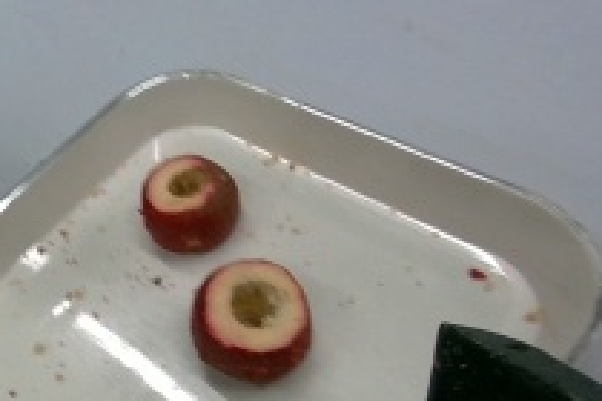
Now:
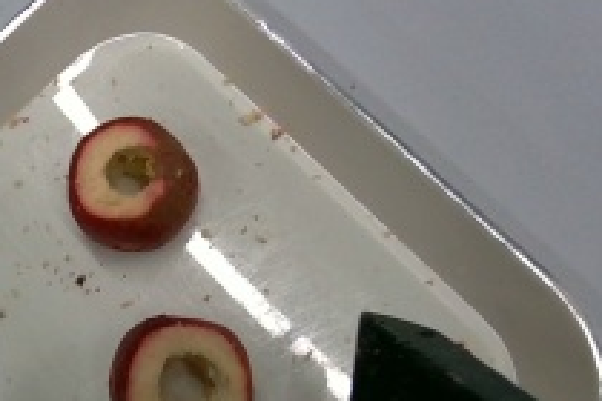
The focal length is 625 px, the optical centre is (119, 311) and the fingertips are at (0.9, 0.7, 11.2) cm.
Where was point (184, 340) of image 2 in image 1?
[246, 271]
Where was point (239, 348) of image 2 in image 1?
[290, 275]
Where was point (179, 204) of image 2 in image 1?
[226, 200]
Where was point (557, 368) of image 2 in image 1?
[555, 260]
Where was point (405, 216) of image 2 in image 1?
[401, 193]
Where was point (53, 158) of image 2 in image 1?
[128, 208]
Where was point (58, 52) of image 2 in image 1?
[125, 145]
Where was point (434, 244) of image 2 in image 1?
[430, 205]
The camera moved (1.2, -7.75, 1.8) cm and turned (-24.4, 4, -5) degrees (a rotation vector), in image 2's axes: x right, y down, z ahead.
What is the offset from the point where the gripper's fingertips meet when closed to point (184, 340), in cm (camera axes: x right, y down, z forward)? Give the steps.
Match in image 1: (246, 271)
Lens distortion: small
With the camera's turn undone = (246, 271) rotated by (24.4, -4, 5) degrees = (229, -8)
Disparity in y = -8 - 340 = -348 px
Pixels from centre = -8 - 311 = -319 px
Depth = (focal length * move down - pixels from centre * move ahead) / disparity = (625 * (-7.75) - (-319) * 1.8) / (-348) = (-4843.75 - (-574.2)) / (-348) = -4269.55 / (-348) = 12.3 cm
Right of the camera = (x - centre x) * depth / focal length = (184 - 119) * 12.3 / 625 = 1.3 cm
Down from the camera = (y - centre y) * depth / focal length = (340 - 311) * 12.3 / 625 = 0.6 cm
From the fingertips = (right, down, depth) - fingertips = (1.3, 0.6, 12.3) - (0.9, 0.7, 11.2) = (0.4, -0.1, 1.1) cm
Between the fingers? maybe
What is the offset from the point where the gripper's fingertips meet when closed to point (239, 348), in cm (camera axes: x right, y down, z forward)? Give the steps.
Match in image 1: (290, 275)
Lens distortion: small
With the camera's turn undone = (290, 275) rotated by (24.4, -4, 5) degrees = (276, 2)
Disparity in y = 2 - 348 = -346 px
Pixels from centre = 2 - 311 = -309 px
Depth = (focal length * move down - pixels from centre * move ahead) / disparity = (625 * (-7.75) - (-309) * 1.8) / (-346) = (-4843.75 - (-556.2)) / (-346) = -4287.55 / (-346) = 12.4 cm
Right of the camera = (x - centre x) * depth / focal length = (239 - 119) * 12.4 / 625 = 2.4 cm
Down from the camera = (y - centre y) * depth / focal length = (348 - 311) * 12.4 / 625 = 0.7 cm
From the fingertips = (right, down, depth) - fingertips = (2.4, 0.7, 12.4) - (0.9, 0.7, 11.2) = (1.5, 0.0, 1.2) cm
Between the fingers? maybe
